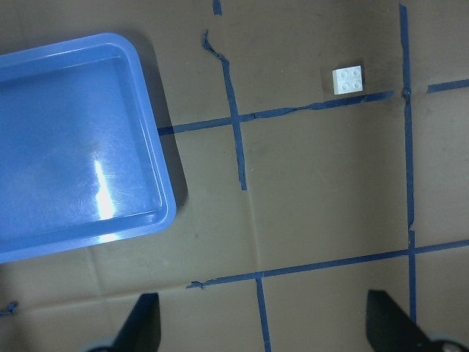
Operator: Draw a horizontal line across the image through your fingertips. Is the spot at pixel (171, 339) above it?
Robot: No
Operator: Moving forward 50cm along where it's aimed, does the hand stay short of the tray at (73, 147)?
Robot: No
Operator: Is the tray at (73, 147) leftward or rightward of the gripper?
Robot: Left
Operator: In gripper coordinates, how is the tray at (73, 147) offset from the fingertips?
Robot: Left: 23.9cm, up: 6.9cm, forward: 32.0cm
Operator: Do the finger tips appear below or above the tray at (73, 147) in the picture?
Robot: Below
